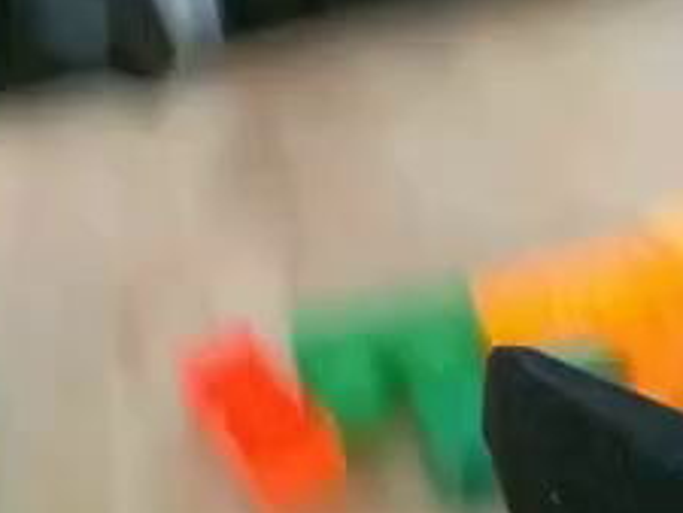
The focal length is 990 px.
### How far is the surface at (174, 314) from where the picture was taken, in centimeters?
About 40.8 centimeters.

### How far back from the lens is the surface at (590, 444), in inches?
About 3.7 inches.

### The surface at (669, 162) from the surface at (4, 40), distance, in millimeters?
About 292 millimeters.

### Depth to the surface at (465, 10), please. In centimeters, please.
About 55.4 centimeters.

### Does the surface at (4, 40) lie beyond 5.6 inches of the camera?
Yep.

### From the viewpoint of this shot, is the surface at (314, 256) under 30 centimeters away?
Nope.

